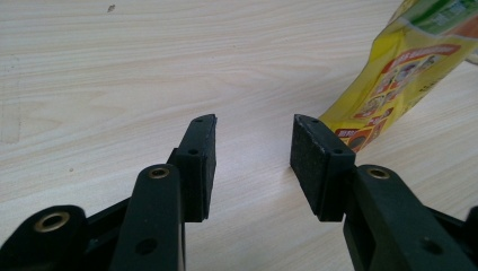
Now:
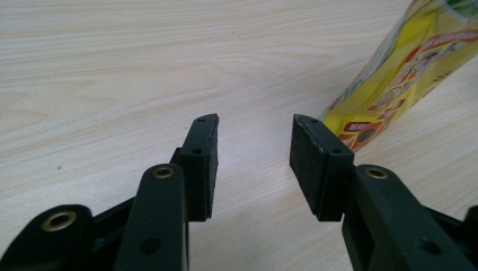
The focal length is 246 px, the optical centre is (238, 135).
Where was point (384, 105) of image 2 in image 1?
[370, 113]
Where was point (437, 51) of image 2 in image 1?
[416, 63]
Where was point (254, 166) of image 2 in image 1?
[251, 171]
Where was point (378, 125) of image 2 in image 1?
[368, 132]
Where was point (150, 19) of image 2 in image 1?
[157, 35]
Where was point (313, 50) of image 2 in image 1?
[311, 62]
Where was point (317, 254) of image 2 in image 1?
[310, 255]
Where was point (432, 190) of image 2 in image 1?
[425, 196]
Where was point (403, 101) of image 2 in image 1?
[391, 109]
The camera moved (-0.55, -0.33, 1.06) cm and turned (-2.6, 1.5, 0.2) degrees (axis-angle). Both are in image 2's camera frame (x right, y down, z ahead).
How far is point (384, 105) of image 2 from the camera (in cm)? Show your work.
Same point in image 1: (370, 113)
Lens distortion: small
With the camera's turn undone = (370, 113) rotated by (2.6, -1.5, -0.2) degrees = (362, 102)
Disparity in x = 362 − 384 = -22 px
Pixels from centre = 362 − 238 = 124 px
Depth = (focal length × move right − pixels from centre × move ahead) / disparity = (246 × (-0.55) − 124 × 1.06) / (-22) = (-135.3 − 131.44) / (-22) = -266.74 / (-22) = 12.1 cm
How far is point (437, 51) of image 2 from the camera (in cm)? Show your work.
Same point in image 1: (416, 63)
Lens distortion: small
With the camera's turn undone = (416, 63) rotated by (2.6, -1.5, -0.2) degrees = (409, 52)
Disparity in x = 409 − 437 = -28 px
Pixels from centre = 409 − 238 = 171 px
Depth = (focal length × move right − pixels from centre × move ahead) / disparity = (246 × (-0.55) − 171 × 1.06) / (-28) = (-135.3 − 181.26) / (-28) = -316.56 / (-28) = 11.3 cm
